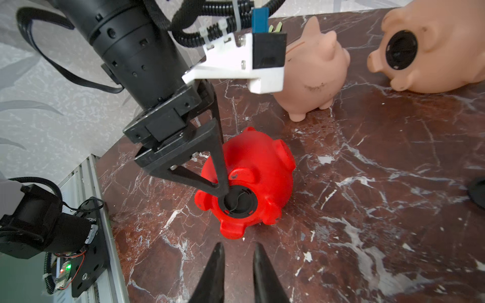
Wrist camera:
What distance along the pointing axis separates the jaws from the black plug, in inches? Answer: The black plug is 3.3 inches ahead.
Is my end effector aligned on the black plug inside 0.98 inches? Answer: no
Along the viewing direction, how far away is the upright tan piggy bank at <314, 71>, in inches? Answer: About 9.2 inches.
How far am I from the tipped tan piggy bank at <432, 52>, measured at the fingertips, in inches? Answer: About 11.2 inches.
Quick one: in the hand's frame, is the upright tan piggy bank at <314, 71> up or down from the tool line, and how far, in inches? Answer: About 3.0 inches up.
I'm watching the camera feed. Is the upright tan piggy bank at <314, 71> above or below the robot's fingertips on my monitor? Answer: The upright tan piggy bank at <314, 71> appears above the robot's fingertips in the photo.
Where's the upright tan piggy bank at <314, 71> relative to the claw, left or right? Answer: For the upright tan piggy bank at <314, 71>, it's right.
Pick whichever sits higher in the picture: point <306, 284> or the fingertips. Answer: In the picture, the fingertips appear higher than point <306, 284>.
